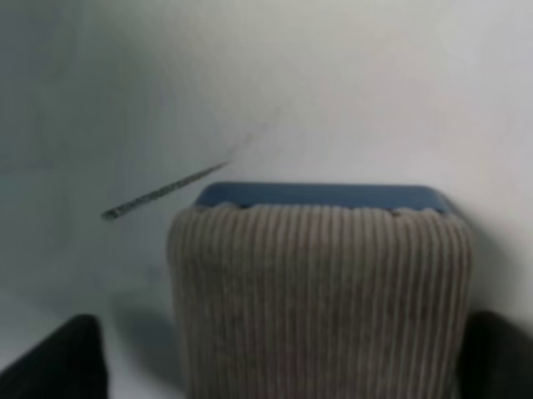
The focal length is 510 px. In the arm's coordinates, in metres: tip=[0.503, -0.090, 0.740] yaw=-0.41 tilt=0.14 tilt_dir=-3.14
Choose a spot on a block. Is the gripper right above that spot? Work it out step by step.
Block: at (321, 299)
Spot straight below the gripper: (278, 326)
Offset right in the image ≈ 0.009 m
Offset up in the image ≈ 0.020 m
Image right, in the arm's axes = (cos(yaw), sin(yaw)) = (cos(-0.41), sin(-0.41)) = (0.917, -0.399)
Image up, in the arm's axes = (-sin(yaw), cos(yaw)) = (0.399, 0.917)
Move = offset right × image right + offset up × image up = 0.009 × (0.917, -0.399) + 0.020 × (0.399, 0.917) = (0.016, 0.015) m
New position = tip + move = (0.503, -0.090) + (0.016, 0.015) = (0.519, -0.075) m
Length of the move = √(0.016² + 0.015²) = 0.022 m
Lined up (within 0.02 m)? 0.022 ≥ 0.02, so no
